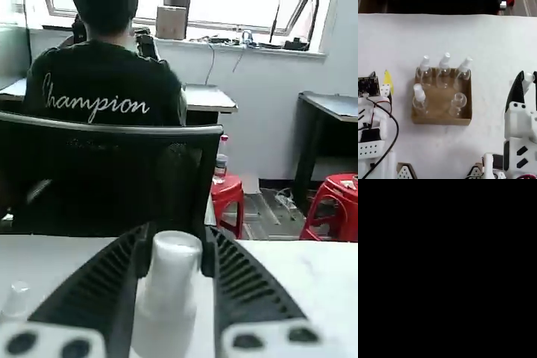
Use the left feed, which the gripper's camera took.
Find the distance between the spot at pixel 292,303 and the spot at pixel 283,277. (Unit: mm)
469 mm

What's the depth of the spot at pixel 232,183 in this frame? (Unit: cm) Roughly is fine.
148 cm

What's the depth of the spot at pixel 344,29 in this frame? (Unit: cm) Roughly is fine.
194 cm

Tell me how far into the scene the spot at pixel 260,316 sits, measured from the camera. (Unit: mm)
85 mm

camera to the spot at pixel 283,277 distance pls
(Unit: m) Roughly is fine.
0.52 m

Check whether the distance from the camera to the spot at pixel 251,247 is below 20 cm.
nope

